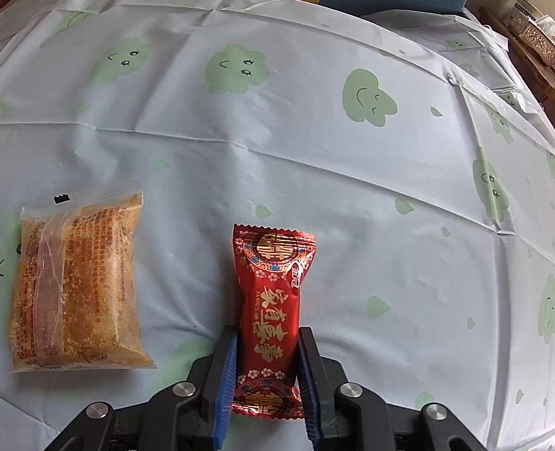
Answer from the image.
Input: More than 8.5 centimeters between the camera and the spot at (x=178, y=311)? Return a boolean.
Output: true
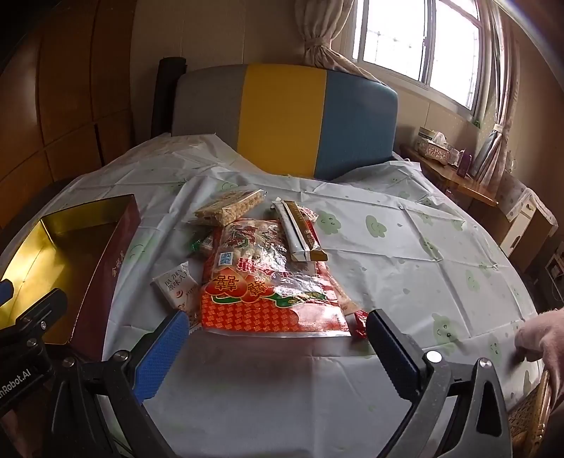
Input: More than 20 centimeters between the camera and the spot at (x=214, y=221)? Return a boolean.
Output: true
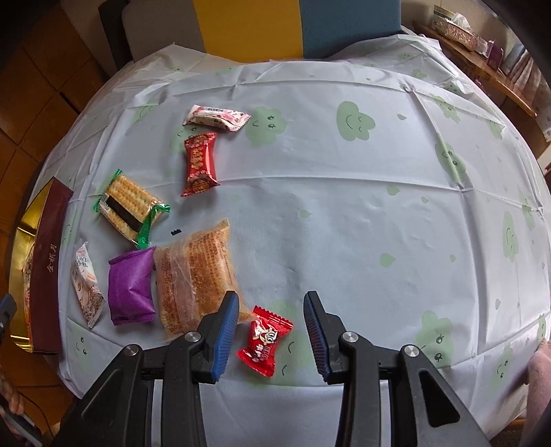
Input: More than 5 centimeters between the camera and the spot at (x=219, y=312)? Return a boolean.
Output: true
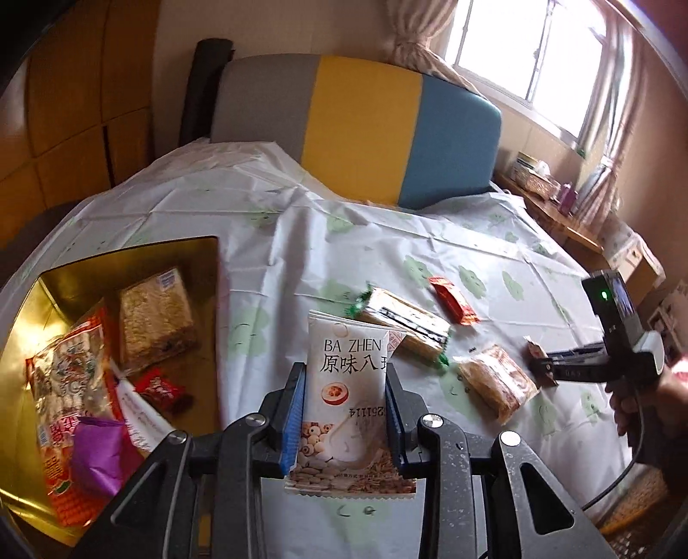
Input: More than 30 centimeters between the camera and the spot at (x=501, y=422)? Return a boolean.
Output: false
